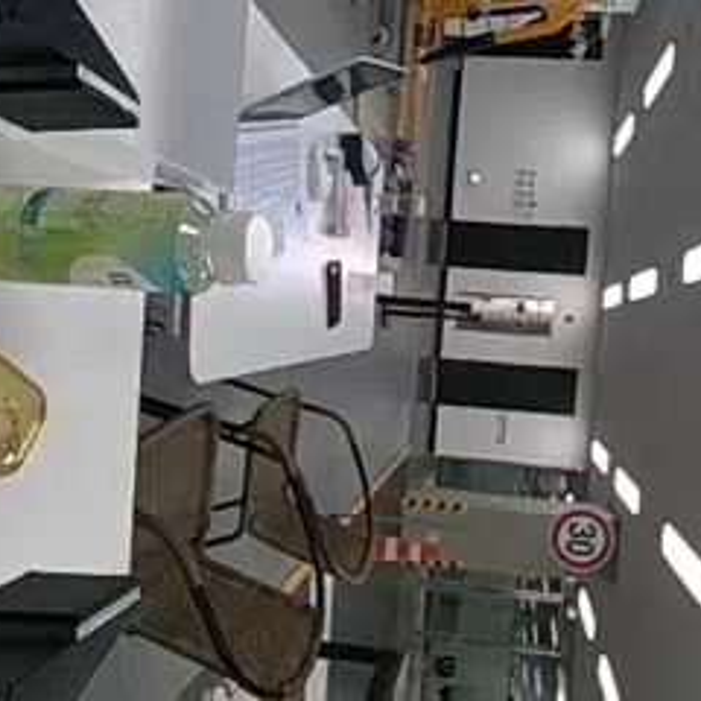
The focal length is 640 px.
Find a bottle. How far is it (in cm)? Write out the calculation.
Location: (150, 240)
Opposite edges: (96, 285), (101, 191)
Apparent size = sqrt((101 - 96)^2 + (285 - 191)^2) = 94 px
Real size ≈ 5.0 cm
Depth = focal length * real size / apparent size = 640 * 5.0 / 94 = 34.0 cm
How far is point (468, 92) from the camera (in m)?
10.861
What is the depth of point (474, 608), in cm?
1084.7
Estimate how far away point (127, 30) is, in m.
0.511
